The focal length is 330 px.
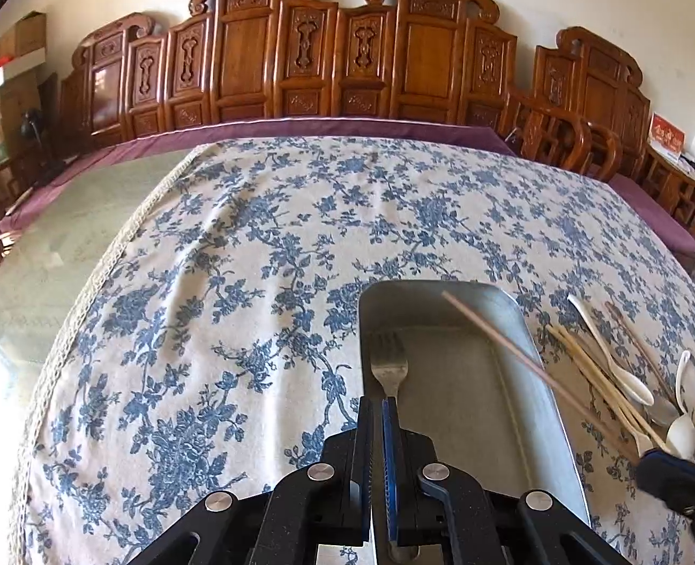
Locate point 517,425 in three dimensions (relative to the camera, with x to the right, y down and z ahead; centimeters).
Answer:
(12.5, 10.3, 20.2)

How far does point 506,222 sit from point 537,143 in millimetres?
705

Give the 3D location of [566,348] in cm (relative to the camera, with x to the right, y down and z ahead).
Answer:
(20.8, 5.8, 25.9)

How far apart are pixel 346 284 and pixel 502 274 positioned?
169 mm

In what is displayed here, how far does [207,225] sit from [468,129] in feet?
3.53

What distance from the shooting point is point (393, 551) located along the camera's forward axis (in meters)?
0.14

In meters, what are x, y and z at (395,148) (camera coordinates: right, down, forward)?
(0.084, -0.254, 0.581)

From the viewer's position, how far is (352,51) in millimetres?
1024

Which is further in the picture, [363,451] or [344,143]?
[344,143]

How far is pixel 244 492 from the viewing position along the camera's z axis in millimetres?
171

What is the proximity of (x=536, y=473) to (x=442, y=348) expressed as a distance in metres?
0.12

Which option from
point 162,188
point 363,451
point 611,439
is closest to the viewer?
point 363,451

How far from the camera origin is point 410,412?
0.707ft

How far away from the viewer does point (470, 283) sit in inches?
9.42

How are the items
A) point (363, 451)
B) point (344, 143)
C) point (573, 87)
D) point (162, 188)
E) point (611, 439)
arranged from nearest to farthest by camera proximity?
point (363, 451), point (611, 439), point (162, 188), point (344, 143), point (573, 87)

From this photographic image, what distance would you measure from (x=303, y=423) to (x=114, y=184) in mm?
609

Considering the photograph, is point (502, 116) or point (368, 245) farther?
point (502, 116)

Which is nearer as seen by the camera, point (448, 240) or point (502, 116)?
point (448, 240)

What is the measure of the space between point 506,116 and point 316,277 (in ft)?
3.94

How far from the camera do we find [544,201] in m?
0.48

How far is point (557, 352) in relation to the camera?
0.25m

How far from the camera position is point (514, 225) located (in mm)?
410

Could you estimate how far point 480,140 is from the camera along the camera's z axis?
1.01 m
